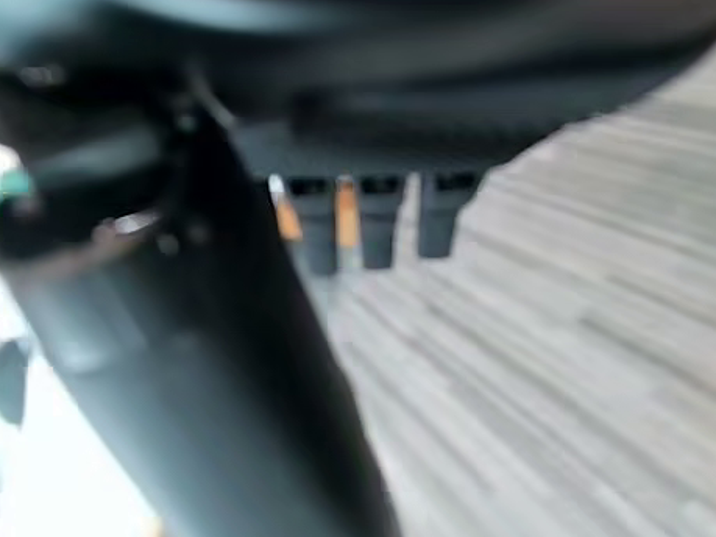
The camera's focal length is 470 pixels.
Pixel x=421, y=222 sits 5 in from the camera.
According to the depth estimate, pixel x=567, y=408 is 26 in from the camera.
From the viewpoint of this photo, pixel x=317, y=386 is 3 in away.
